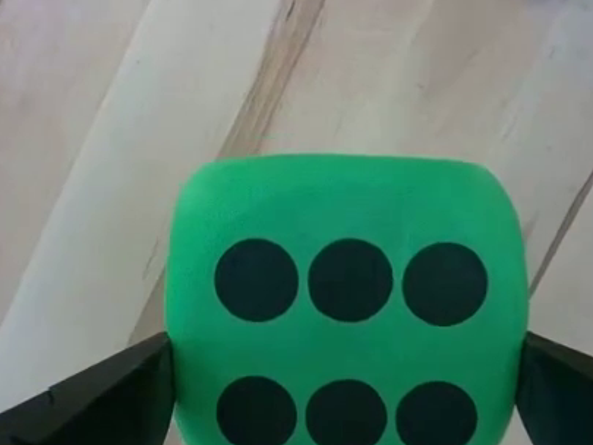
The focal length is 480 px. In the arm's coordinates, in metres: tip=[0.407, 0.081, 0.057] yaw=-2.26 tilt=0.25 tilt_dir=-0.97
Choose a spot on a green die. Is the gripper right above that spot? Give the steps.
Green die: pixel (346, 284)
Spot straight below the gripper: (346, 348)
Offset right in the image: about -0.003 m
Offset up in the image: about 0.017 m
Image right, in the arm's axes = (cos(yaw), sin(yaw)) = (cos(-2.26), sin(-2.26)) = (-0.636, -0.772)
Image up, in the arm's axes = (-sin(yaw), cos(yaw)) = (0.772, -0.636)
Move = offset right * image right + offset up * image up = -0.003 * (-0.636, -0.772) + 0.017 * (0.772, -0.636) = (0.015, -0.008) m
New position = tip + move = (0.407, 0.081) + (0.015, -0.008) = (0.422, 0.073) m
Distance to move = sqrt(0.015^2 + (-0.008)^2) = 0.017 m
Lined up (within 0.02 m)? 0.017 < 0.02, so yes
